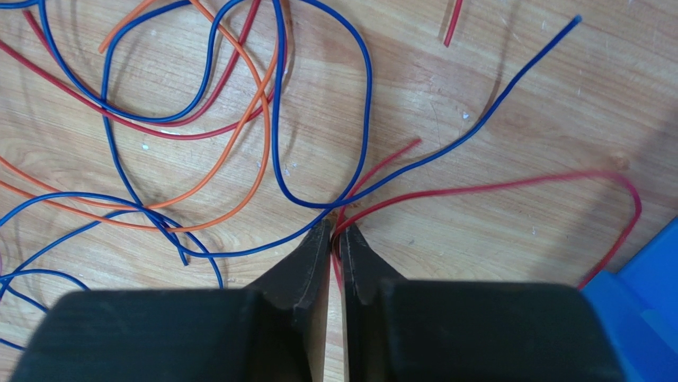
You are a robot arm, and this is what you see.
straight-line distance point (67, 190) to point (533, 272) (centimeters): 22
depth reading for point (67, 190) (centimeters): 15
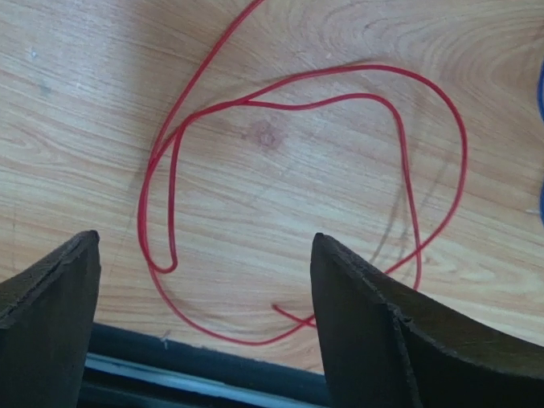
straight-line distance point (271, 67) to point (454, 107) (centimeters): 8
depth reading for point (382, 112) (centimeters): 22
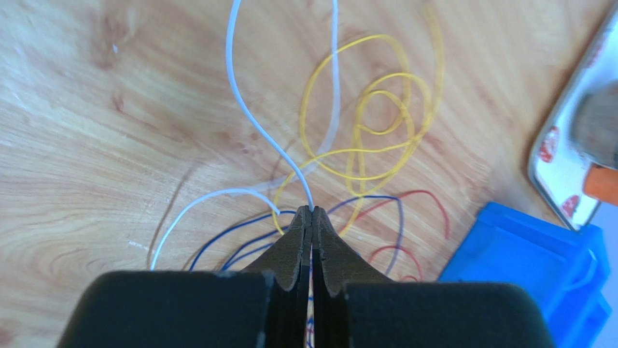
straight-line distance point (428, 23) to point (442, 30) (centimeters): 2
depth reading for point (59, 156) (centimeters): 16
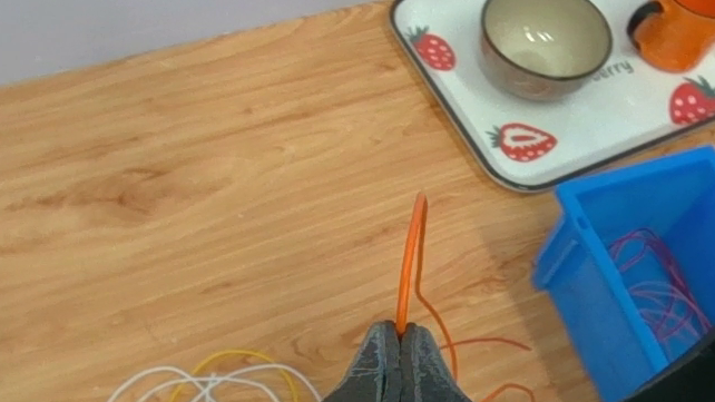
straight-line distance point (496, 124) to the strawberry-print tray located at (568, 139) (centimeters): 7
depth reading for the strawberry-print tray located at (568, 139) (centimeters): 71
